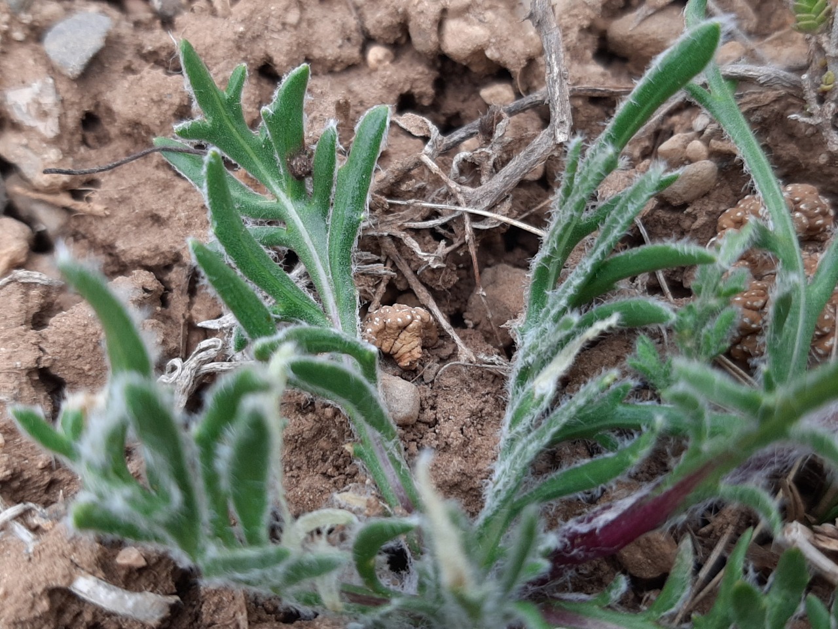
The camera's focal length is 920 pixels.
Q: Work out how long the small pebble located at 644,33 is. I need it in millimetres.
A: 11 mm.
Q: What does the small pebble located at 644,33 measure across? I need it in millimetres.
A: 7 mm.
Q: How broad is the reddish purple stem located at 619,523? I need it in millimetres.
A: 4 mm.
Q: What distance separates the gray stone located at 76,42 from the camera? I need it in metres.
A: 0.129 m.
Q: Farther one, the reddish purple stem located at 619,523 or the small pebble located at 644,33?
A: The small pebble.
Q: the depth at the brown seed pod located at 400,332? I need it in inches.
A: 4.3 in.
